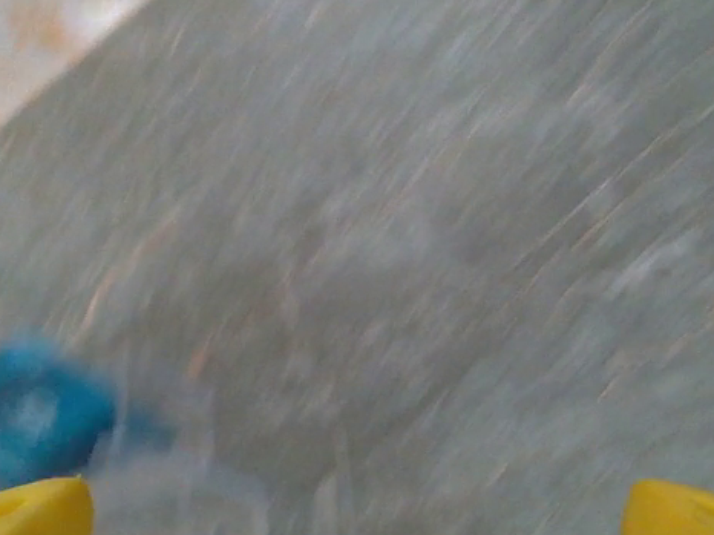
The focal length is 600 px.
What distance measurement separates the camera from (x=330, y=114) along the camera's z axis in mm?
304

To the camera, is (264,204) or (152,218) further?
(152,218)

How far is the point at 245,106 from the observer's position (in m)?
0.350

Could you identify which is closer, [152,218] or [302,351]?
[302,351]

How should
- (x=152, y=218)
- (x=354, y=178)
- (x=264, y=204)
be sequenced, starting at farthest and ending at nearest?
(x=152, y=218) → (x=264, y=204) → (x=354, y=178)

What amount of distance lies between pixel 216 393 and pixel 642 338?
18.1 cm

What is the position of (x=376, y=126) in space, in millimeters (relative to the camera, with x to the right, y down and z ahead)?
(9, -66, 281)

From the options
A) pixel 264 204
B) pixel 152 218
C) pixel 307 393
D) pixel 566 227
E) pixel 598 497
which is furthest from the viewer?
pixel 152 218

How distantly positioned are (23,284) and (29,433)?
29.3 centimetres

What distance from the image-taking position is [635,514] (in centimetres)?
9.0

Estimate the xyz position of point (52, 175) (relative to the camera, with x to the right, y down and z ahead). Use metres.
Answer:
(-0.240, -0.072, 0.472)

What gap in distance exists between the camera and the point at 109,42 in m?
0.509

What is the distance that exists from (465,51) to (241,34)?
17.9cm

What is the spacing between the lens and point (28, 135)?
53.7 centimetres

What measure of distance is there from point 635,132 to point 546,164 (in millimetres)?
31

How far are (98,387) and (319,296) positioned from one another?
0.384 ft

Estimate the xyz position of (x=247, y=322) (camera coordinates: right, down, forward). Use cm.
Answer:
(-5.1, 2.6, 28.0)

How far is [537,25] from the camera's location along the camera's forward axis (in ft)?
0.817

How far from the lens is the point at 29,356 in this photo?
153 mm

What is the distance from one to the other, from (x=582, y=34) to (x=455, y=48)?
0.189ft

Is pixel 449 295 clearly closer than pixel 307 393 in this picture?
Yes

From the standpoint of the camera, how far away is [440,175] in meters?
0.248

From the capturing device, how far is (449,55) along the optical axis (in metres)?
0.272
